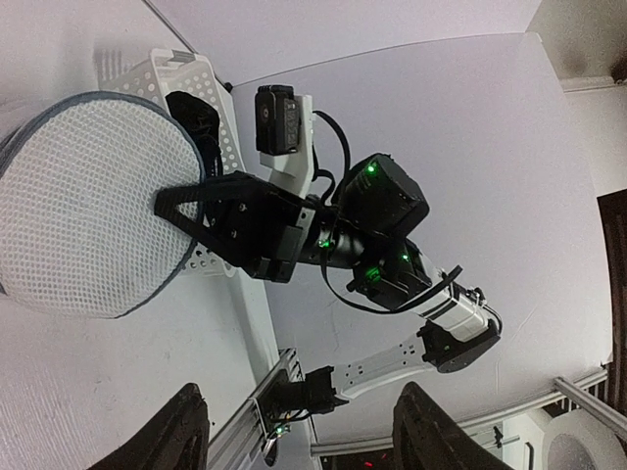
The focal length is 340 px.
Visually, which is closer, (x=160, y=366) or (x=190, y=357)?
(x=160, y=366)

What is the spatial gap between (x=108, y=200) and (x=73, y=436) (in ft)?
0.66

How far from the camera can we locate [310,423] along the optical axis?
804mm

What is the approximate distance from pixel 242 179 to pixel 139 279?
10.9 centimetres

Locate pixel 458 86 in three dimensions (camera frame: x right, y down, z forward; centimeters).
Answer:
(42.1, -39.2, 79.2)

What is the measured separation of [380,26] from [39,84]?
77.4 cm

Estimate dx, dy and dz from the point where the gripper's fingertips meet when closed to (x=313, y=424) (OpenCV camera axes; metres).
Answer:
(0.025, 0.478, 0.715)

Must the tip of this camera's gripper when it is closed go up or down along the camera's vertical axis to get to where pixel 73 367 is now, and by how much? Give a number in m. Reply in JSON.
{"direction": "down", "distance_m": 0.065}

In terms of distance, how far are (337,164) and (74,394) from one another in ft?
2.46

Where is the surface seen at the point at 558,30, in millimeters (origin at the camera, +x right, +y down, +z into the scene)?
(996, -782, 882)

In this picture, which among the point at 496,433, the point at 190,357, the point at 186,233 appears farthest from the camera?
the point at 496,433

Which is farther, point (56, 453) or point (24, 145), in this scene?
point (56, 453)

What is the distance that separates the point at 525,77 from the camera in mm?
754

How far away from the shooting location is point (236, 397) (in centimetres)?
50.5

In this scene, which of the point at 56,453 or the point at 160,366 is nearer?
the point at 56,453

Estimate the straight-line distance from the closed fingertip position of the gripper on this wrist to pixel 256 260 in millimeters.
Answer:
156

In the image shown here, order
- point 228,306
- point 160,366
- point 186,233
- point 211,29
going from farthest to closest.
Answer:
point 211,29, point 228,306, point 160,366, point 186,233

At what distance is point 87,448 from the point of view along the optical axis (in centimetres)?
20.0

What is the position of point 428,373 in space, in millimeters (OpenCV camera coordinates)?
(313, 365, 758)

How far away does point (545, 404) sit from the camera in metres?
0.67

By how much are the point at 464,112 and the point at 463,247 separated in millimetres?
359

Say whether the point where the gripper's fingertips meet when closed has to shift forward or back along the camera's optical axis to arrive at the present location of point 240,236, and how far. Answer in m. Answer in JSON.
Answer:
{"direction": "forward", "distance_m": 0.151}

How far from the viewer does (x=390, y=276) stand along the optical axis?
0.32 meters

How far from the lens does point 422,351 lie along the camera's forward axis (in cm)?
51.5

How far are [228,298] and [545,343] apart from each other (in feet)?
2.67

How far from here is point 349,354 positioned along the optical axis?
806 mm

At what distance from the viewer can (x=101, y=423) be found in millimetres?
227
